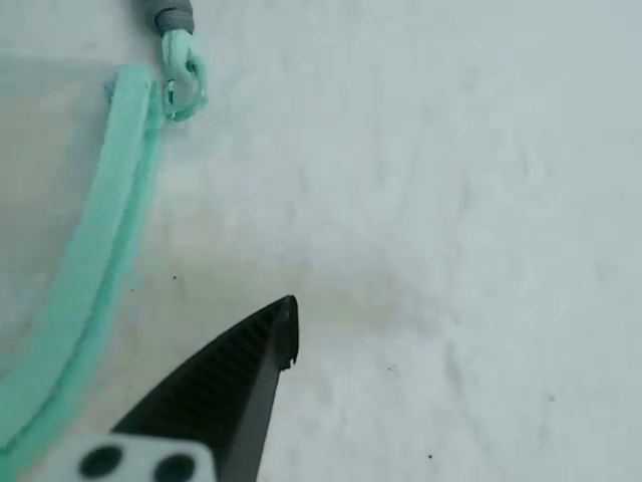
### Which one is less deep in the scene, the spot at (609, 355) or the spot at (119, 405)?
spot at (119, 405)

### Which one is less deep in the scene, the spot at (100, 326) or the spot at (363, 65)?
spot at (100, 326)

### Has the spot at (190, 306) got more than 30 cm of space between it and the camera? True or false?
False

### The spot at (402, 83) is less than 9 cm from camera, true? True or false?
False

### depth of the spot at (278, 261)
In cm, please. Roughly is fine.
17

